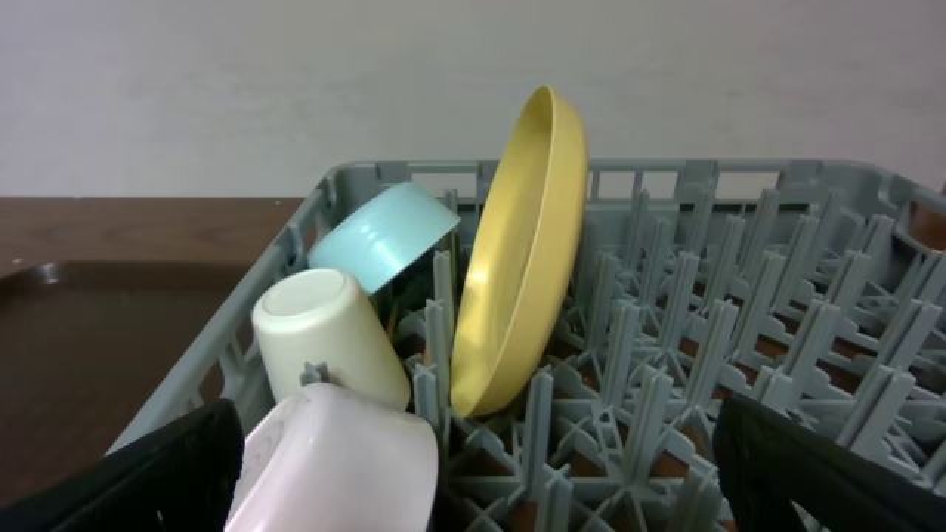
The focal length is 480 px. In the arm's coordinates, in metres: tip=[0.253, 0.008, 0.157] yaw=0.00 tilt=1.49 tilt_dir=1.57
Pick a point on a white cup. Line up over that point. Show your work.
White cup: pixel (328, 333)
Going straight down, the gripper lands: below the image
Offset right in the image ≈ -0.072 m
Offset up in the image ≈ 0.123 m
Image right, in the arm's axes = (cos(yaw), sin(yaw)) = (cos(0.00), sin(0.00)) = (1.000, 0.000)
Image up, in the arm's axes = (-sin(yaw), cos(yaw)) = (0.000, 1.000)
Move = offset right * image right + offset up * image up = -0.072 * (1.000, 0.000) + 0.123 * (0.000, 1.000) = (-0.072, 0.123) m
Goal = tip + move = (0.253, 0.008) + (-0.072, 0.123) = (0.181, 0.131) m
Distance to move = sqrt((-0.072)^2 + 0.123^2) = 0.143 m
Lined up to begin with (within 0.02 m)? 0.143 >= 0.02, so no
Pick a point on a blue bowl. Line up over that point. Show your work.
Blue bowl: pixel (382, 238)
Going straight down, the gripper lands: below the image
Offset right in the image ≈ -0.059 m
Offset up in the image ≈ 0.209 m
Image right, in the arm's axes = (cos(yaw), sin(yaw)) = (cos(0.00), sin(0.00)) = (1.000, 0.000)
Image up, in the arm's axes = (-sin(yaw), cos(yaw)) = (0.000, 1.000)
Move = offset right * image right + offset up * image up = -0.059 * (1.000, 0.000) + 0.209 * (0.000, 1.000) = (-0.059, 0.209) m
Goal = tip + move = (0.253, 0.008) + (-0.059, 0.209) = (0.194, 0.217) m
Distance to move = sqrt((-0.059)^2 + 0.209^2) = 0.217 m
Lined up to begin with (within 0.02 m)? 0.217 >= 0.02, so no
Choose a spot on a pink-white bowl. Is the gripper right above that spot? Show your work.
Pink-white bowl: pixel (348, 466)
Going straight down, the gripper lands: below the image
Offset right in the image ≈ -0.041 m
Offset up in the image ≈ 0.036 m
Image right, in the arm's axes = (cos(yaw), sin(yaw)) = (cos(0.00), sin(0.00)) = (1.000, 0.000)
Image up, in the arm's axes = (-sin(yaw), cos(yaw)) = (0.000, 1.000)
Move = offset right * image right + offset up * image up = -0.041 * (1.000, 0.000) + 0.036 * (0.000, 1.000) = (-0.041, 0.036) m
Goal = tip + move = (0.253, 0.008) + (-0.041, 0.036) = (0.212, 0.044) m
Distance to move = sqrt((-0.041)^2 + 0.036^2) = 0.055 m
Lined up (within 0.02 m)? 0.055 >= 0.02, so no
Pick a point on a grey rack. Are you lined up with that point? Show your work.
Grey rack: pixel (710, 371)
Going straight down, the gripper lands: below the image
Offset right in the image ≈ 0.140 m
Offset up in the image ≈ 0.156 m
Image right, in the arm's axes = (cos(yaw), sin(yaw)) = (cos(0.00), sin(0.00)) = (1.000, 0.000)
Image up, in the arm's axes = (-sin(yaw), cos(yaw)) = (0.000, 1.000)
Move = offset right * image right + offset up * image up = 0.140 * (1.000, 0.000) + 0.156 * (0.000, 1.000) = (0.140, 0.156) m
Goal = tip + move = (0.253, 0.008) + (0.140, 0.156) = (0.393, 0.164) m
Distance to move = sqrt(0.140^2 + 0.156^2) = 0.210 m
Lined up (within 0.02 m)? 0.210 >= 0.02, so no
